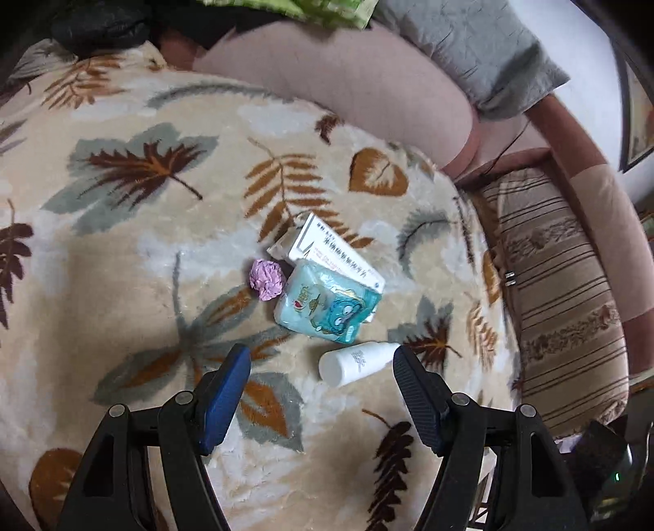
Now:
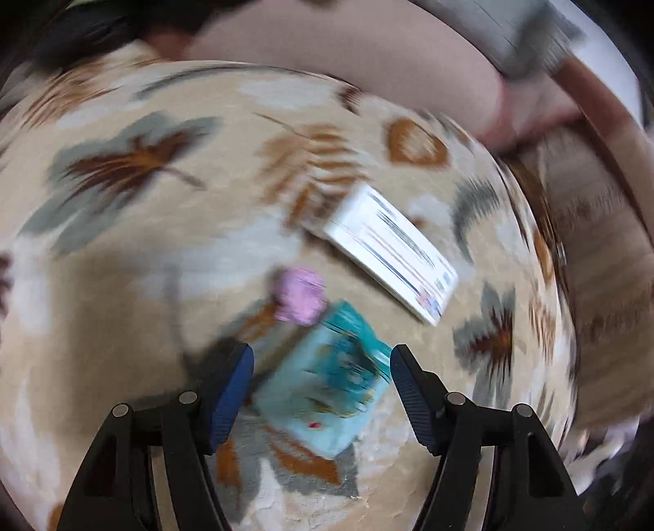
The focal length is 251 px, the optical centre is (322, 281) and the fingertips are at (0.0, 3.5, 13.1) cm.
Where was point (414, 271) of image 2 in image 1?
[353, 278]
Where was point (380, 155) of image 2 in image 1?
[342, 182]
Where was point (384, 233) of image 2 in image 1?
[328, 254]
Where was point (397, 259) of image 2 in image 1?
[338, 271]
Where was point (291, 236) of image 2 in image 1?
[264, 243]
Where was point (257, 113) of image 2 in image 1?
[248, 138]
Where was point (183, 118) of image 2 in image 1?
[189, 133]
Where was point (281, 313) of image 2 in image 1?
[253, 296]
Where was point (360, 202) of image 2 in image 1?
[309, 231]
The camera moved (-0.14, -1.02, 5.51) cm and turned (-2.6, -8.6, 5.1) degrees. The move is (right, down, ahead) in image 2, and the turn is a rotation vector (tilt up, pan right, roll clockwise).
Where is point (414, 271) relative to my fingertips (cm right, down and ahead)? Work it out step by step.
Match in image 1: (353, 278)
Lens distortion: too large to triangulate
Estimated depth ≈ 17.1 cm
Right of the camera ≈ 6.6 cm
Down from the camera ≈ -0.8 cm
Offset = (right, down, depth) - fingertips = (6.6, -0.8, 17.1) - (0.0, 3.5, 13.1) = (6.6, -4.3, 4.0) cm
Between the fingers? no
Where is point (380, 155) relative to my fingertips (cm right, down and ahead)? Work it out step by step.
Match in image 1: (342, 182)
Lens distortion: too large to triangulate
Estimated depth ≈ 23.7 cm
Right of the camera ≈ 6.1 cm
Down from the camera ≈ -13.4 cm
Offset = (right, down, depth) - fingertips = (6.1, -13.4, 23.7) - (0.0, 3.5, 13.1) = (6.1, -16.9, 10.6) cm
Between the fingers? no
